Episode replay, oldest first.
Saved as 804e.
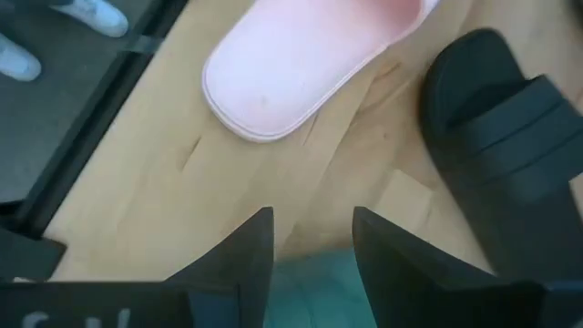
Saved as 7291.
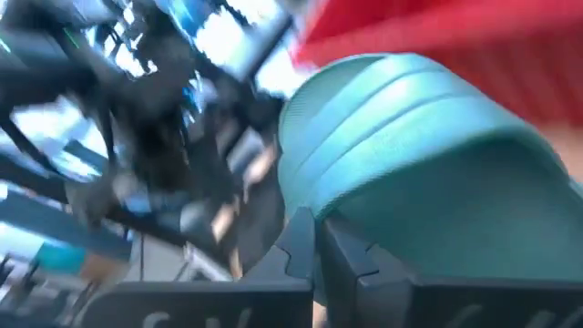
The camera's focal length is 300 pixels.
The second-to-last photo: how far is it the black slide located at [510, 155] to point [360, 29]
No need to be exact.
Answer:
The actual distance between the black slide located at [510, 155] and point [360, 29] is close to 14 cm.
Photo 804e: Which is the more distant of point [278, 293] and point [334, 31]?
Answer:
Comparing point [278, 293] with point [334, 31], the object at greater depth is point [334, 31].
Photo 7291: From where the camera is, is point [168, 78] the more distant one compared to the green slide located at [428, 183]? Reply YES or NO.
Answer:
YES.
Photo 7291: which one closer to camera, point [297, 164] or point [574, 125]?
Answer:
Comparing how far point [297, 164] and point [574, 125] are from the camera, the nearer is point [297, 164].
